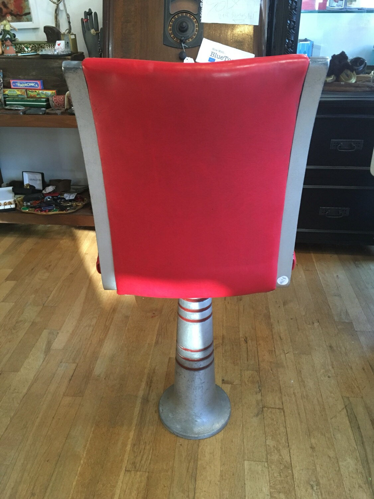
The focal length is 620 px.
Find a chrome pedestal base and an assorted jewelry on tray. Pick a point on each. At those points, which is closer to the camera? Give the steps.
Chrome pedestal base: pixel (194, 378), depth ≈ 182.9 cm
Assorted jewelry on tray: pixel (50, 203), depth ≈ 295.6 cm
Depths: 182.9 < 295.6
Closer to the camera: chrome pedestal base
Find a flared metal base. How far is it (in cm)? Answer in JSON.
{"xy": [194, 415], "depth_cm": 186.7}
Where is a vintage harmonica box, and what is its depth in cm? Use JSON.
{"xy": [27, 83], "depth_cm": 276.8}
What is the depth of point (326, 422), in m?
1.877
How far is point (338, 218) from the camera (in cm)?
272.6
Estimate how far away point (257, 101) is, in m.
1.292
